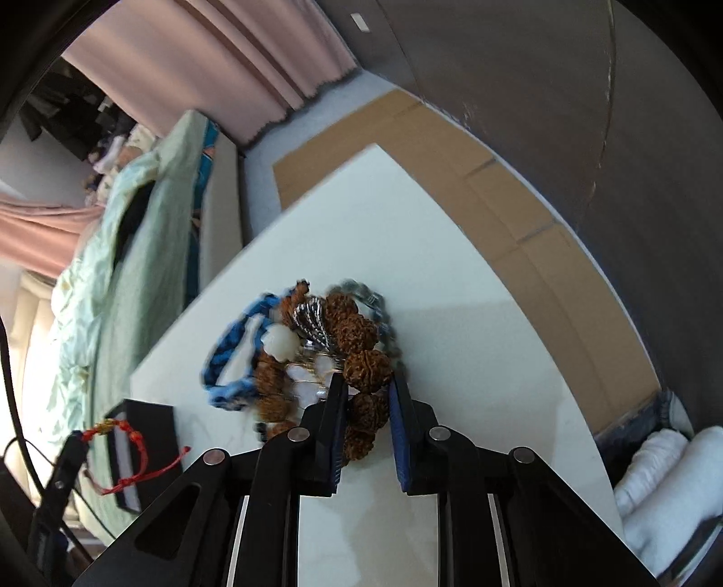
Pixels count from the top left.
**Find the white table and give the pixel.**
(451, 253)

